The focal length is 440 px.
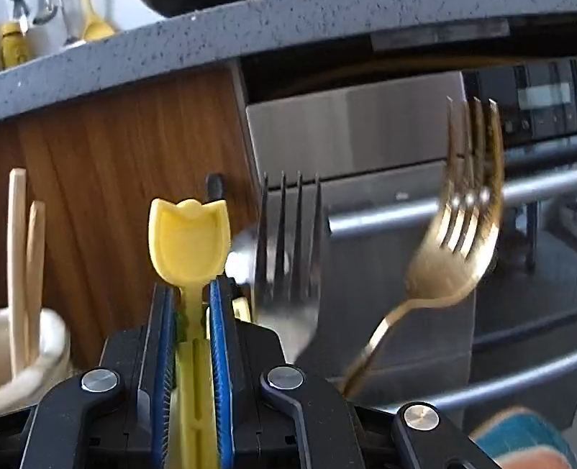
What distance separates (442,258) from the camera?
0.419ft

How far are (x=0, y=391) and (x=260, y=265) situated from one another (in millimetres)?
95

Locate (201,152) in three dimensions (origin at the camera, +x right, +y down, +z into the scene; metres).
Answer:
(-0.075, -0.071, 0.376)

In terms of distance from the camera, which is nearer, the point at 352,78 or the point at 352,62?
the point at 352,78

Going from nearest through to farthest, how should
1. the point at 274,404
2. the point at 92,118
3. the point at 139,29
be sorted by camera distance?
the point at 274,404, the point at 139,29, the point at 92,118

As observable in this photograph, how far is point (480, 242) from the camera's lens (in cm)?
11.9

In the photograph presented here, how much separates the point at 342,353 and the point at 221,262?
34.7 cm

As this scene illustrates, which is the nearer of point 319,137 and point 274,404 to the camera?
point 274,404

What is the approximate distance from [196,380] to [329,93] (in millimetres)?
304

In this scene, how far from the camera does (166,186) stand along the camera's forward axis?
38.4 cm

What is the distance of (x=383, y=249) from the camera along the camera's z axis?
408 mm

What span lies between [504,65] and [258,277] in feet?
1.134

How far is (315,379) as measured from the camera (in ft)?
0.280

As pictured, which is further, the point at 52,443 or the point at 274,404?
the point at 274,404

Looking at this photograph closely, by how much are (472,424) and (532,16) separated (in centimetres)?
43.6

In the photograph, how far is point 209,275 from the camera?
0.401 feet

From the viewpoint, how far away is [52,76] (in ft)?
1.053

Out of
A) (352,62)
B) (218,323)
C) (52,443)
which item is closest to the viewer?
(52,443)

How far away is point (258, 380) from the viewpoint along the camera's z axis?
3.39 inches

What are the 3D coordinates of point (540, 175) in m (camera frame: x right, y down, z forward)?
(0.233, -0.045, 0.356)

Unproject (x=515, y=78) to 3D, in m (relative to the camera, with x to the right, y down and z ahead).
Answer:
(0.223, -0.136, 0.364)

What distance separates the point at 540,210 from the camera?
406mm

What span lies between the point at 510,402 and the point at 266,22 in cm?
48.8
